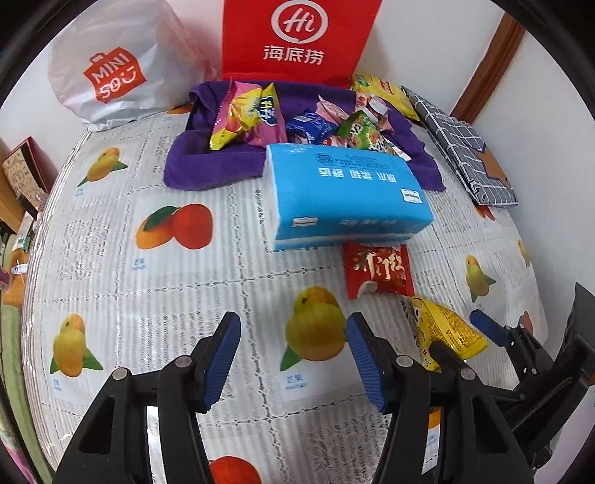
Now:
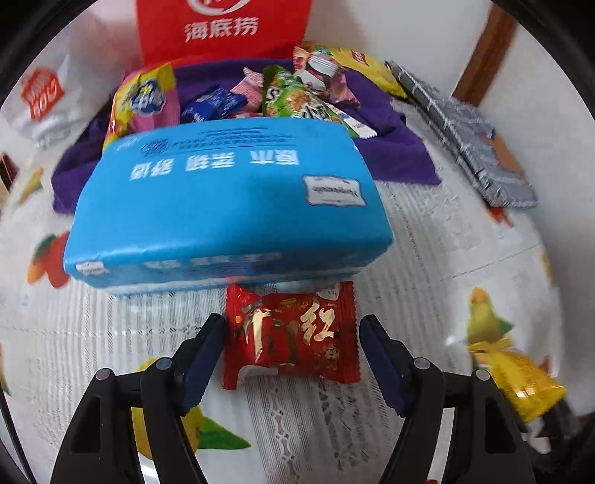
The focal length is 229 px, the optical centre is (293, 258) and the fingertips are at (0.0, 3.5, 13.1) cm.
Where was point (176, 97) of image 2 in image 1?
[280, 112]
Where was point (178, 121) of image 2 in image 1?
[286, 132]
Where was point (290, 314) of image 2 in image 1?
[384, 255]
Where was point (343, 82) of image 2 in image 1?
[386, 117]
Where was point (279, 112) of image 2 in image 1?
[361, 142]
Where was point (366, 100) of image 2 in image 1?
[398, 129]
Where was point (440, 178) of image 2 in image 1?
[445, 186]
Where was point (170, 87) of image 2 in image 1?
[277, 104]
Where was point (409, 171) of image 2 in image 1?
[428, 182]
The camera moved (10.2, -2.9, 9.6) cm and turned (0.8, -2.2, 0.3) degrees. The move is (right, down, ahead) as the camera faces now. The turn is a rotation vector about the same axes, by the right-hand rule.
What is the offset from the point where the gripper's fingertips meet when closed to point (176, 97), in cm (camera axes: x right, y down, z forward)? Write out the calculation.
In image 1: (280, 112)
Lens distortion: too large to triangulate
Depth ≈ 15.3 cm
Right of the camera ≈ -10.9 cm
Down from the camera ≈ -15.1 cm
From the fingertips = (right, down, depth) - fingertips = (-10.9, -15.1, 15.3) - (0.0, 3.5, 13.1) = (-10.9, -18.6, 2.2) cm
Between the fingers? no
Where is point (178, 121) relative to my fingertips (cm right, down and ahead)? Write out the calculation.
In image 1: (286, 132)
Lens distortion: too large to triangulate
Depth ≈ 15.8 cm
Right of the camera ≈ -10.2 cm
Down from the camera ≈ -12.2 cm
From the fingertips = (right, down, depth) - fingertips = (-10.2, -12.2, 15.8) - (0.0, 3.5, 13.1) = (-10.2, -15.7, 2.7) cm
Between the fingers? no
